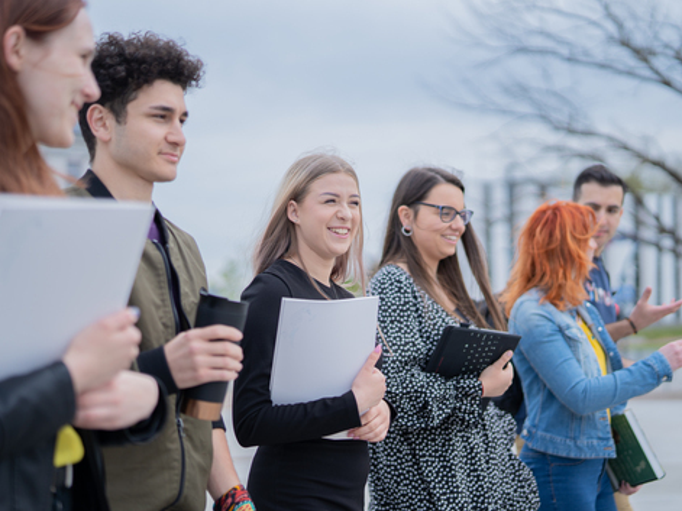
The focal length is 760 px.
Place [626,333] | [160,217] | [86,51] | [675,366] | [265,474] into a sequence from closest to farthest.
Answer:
[86,51]
[160,217]
[265,474]
[675,366]
[626,333]

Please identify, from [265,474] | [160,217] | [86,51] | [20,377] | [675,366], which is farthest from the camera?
[675,366]

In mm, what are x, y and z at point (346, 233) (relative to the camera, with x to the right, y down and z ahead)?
(20, -72, 2534)

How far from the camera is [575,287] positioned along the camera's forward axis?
314cm

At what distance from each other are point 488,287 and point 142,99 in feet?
6.28

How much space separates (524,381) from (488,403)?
489 millimetres

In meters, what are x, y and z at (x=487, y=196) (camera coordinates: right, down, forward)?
(3.04, -1.23, 15.77)

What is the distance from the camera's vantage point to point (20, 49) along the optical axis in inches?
50.0

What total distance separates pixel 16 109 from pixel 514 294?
2.44 metres

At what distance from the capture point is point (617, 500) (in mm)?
3350

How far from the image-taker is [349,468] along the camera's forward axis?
2286 millimetres

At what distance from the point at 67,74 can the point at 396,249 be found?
6.50 feet

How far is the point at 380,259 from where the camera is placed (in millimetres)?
3209

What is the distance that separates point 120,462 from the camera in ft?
5.26

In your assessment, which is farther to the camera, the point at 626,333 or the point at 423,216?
the point at 626,333

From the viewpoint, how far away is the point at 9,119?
1.25 meters

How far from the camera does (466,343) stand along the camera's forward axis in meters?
2.59

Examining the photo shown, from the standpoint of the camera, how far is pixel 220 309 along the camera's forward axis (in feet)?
4.98

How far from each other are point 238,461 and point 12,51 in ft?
23.6

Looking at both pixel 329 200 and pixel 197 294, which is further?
pixel 329 200

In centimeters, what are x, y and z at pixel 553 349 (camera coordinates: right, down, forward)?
(84, 37, 300)

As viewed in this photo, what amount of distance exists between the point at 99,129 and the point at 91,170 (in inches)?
3.9

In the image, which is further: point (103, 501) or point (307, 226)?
point (307, 226)
